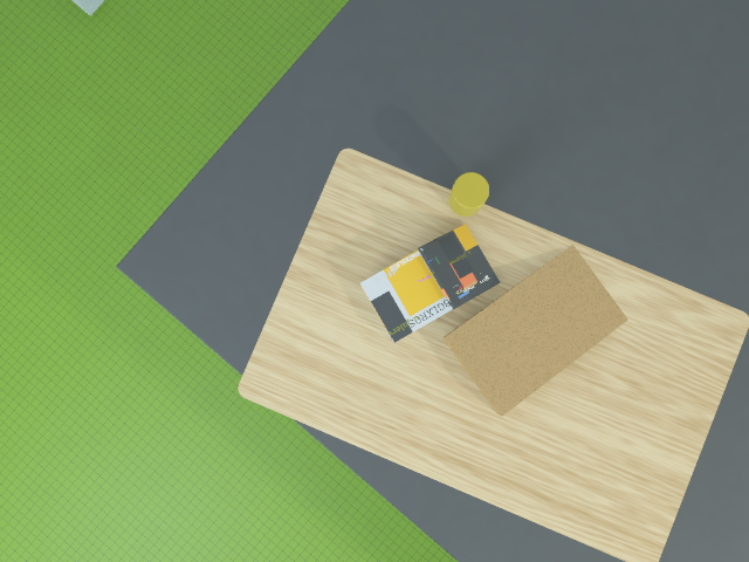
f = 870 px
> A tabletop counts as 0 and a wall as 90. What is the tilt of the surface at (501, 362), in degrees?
12 degrees.
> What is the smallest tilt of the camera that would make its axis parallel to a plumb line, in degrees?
5 degrees.
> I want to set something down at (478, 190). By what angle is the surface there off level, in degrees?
0 degrees.
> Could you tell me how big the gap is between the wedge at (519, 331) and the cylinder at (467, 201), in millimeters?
108 millimetres.
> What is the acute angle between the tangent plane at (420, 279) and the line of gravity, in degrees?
90 degrees.
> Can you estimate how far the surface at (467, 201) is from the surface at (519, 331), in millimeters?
179 millimetres.
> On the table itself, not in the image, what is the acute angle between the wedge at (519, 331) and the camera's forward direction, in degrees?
56 degrees.
